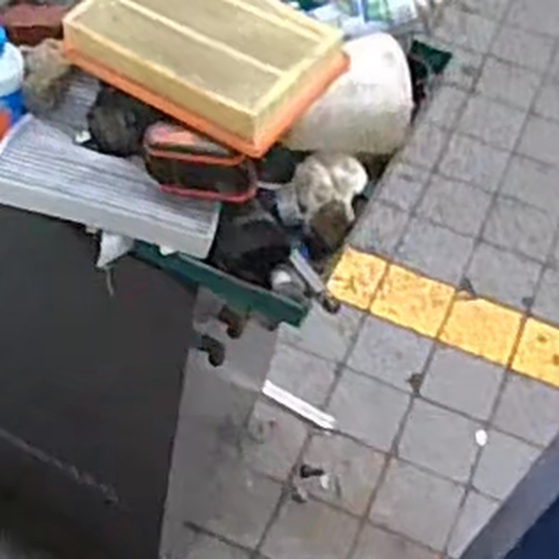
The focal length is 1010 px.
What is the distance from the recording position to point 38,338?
1480mm

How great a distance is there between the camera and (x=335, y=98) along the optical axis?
3.641 feet

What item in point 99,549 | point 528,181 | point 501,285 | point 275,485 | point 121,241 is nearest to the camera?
point 121,241

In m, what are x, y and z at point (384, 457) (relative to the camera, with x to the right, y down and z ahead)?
(0.202, 0.344, 1.972)

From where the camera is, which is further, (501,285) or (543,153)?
(543,153)

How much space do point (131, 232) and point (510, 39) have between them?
2.036 meters

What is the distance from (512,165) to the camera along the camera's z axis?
250.8 centimetres

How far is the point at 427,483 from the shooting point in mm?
1952

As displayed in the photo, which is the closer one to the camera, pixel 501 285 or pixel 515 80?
pixel 501 285

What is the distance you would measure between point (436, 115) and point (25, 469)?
1.444 meters

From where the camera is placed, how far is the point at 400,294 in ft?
7.255

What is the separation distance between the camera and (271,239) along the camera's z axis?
1.026m

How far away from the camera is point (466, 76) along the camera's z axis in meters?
2.659

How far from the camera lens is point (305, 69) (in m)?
0.966

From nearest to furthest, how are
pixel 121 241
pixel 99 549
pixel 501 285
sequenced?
pixel 121 241 < pixel 99 549 < pixel 501 285

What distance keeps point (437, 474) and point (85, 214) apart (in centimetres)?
115.4

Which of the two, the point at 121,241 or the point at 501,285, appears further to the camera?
the point at 501,285

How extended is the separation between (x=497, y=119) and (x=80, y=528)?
1.528 meters

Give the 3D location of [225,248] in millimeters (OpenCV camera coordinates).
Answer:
(-55, -30, 1025)

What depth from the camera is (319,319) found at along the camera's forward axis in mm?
2072

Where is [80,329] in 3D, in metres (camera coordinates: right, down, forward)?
(-0.290, 0.073, 1.462)

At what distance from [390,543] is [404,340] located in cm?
45.8

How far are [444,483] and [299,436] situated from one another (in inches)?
11.30
